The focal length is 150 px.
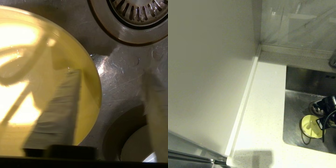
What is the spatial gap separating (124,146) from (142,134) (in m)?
0.03

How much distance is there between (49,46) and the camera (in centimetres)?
13.7

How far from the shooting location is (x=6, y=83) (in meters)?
0.15

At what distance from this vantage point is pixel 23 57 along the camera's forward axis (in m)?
0.14

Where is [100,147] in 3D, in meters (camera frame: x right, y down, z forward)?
(0.025, 0.093, 0.217)

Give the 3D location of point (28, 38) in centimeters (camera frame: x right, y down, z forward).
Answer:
(-4.7, -3.8, 13.1)

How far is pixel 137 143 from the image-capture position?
7.83 inches

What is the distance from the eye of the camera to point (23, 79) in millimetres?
147

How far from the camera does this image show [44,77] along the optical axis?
14.9 centimetres

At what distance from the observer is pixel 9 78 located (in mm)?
145

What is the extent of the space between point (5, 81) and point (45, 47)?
0.05 meters

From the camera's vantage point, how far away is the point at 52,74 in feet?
0.49

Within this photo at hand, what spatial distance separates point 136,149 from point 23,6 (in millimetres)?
207

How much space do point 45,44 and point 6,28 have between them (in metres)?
0.03

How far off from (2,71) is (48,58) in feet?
0.14

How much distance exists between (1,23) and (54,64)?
2.02 inches

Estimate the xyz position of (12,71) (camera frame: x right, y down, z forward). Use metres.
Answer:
(-0.065, -0.011, 0.143)

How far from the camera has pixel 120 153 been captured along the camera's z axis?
22.2 centimetres
